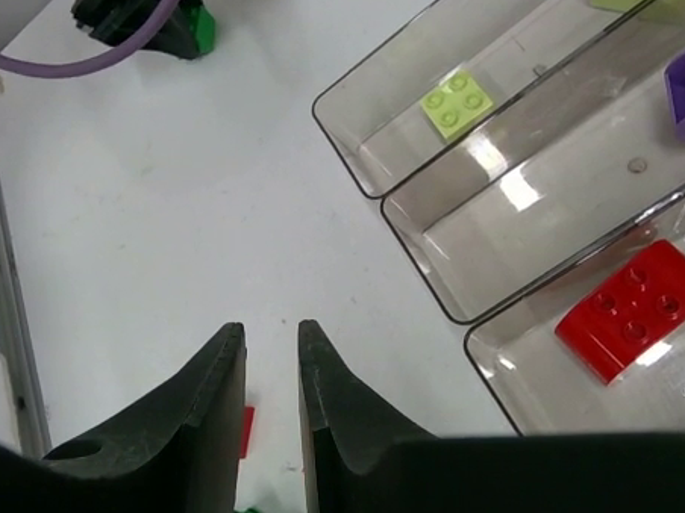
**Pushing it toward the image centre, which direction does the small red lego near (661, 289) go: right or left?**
left

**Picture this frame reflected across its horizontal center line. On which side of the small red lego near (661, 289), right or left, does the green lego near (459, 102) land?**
left

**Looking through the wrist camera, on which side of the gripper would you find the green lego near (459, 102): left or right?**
right

